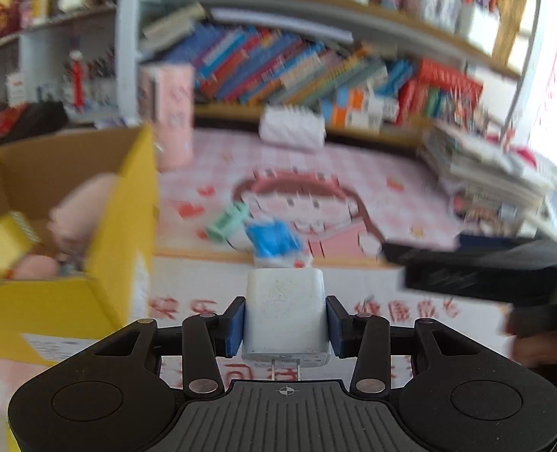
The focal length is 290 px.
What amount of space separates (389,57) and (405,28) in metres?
0.097

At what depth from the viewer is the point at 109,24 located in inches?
24.40

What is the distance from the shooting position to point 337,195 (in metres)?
0.435

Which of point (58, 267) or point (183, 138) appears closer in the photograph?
point (58, 267)

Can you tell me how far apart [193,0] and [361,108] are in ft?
1.592

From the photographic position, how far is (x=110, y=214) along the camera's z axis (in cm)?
15.5

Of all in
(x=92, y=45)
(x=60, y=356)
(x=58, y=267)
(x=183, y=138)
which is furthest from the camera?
(x=92, y=45)

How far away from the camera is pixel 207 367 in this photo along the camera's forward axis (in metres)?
0.067

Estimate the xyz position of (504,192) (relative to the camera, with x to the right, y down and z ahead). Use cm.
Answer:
(44.3, -7.1, 43.0)

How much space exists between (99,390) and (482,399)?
0.300 ft

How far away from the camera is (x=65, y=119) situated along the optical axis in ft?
1.854

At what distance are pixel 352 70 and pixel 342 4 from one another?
0.552 ft

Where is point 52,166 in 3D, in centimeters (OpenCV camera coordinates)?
(-27.6, -7.5, 26.1)

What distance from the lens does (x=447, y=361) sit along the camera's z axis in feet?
0.201

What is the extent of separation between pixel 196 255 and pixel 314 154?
0.342 metres

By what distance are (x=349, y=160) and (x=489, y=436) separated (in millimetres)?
560

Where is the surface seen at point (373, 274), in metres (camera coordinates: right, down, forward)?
(0.109, 0.056, 0.313)

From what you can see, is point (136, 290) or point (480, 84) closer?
point (136, 290)

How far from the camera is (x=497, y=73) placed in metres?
0.536

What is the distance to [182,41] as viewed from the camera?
532 mm

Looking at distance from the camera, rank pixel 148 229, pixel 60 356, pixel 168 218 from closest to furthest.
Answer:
pixel 60 356, pixel 148 229, pixel 168 218

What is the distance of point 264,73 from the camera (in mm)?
589

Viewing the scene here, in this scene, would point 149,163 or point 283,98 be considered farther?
point 283,98
